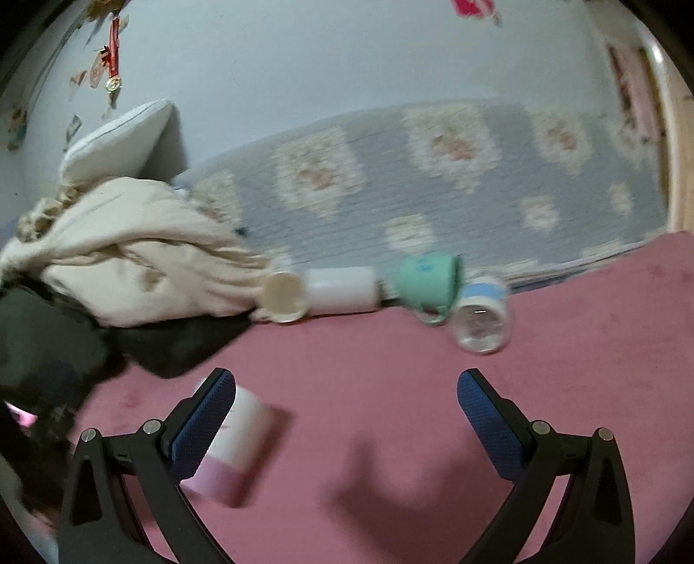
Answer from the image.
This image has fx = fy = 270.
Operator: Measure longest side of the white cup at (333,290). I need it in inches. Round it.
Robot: 4 in
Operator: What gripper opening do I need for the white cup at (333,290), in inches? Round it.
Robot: 3 in
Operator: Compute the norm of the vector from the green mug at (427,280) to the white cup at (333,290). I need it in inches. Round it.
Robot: 6 in
